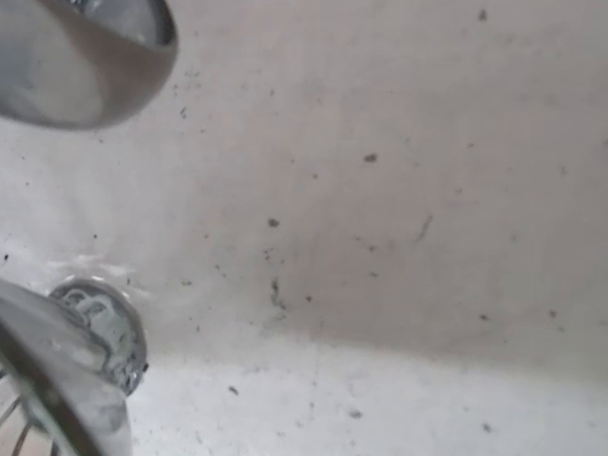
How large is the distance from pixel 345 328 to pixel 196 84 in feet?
0.195

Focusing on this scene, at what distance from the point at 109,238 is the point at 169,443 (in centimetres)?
5.2

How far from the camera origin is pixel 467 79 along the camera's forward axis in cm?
11.7

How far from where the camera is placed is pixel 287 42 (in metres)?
0.119

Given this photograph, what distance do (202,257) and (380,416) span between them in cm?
5.1

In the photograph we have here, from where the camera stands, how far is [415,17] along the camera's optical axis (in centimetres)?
11.6

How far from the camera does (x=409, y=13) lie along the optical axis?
4.56 inches

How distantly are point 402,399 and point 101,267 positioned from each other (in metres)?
0.074

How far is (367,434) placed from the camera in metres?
0.134

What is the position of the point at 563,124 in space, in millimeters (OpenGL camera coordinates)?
(43, 17, -117)

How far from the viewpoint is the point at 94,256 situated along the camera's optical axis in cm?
13.3

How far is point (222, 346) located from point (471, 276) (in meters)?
0.054

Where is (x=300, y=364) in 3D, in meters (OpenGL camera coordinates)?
(-0.002, -0.029, -0.133)

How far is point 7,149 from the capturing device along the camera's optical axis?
0.427 feet

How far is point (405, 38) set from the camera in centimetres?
11.7

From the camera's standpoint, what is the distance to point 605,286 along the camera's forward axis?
123mm

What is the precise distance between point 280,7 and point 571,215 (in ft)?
0.212

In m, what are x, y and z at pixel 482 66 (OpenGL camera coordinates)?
(0.030, 0.027, -0.117)
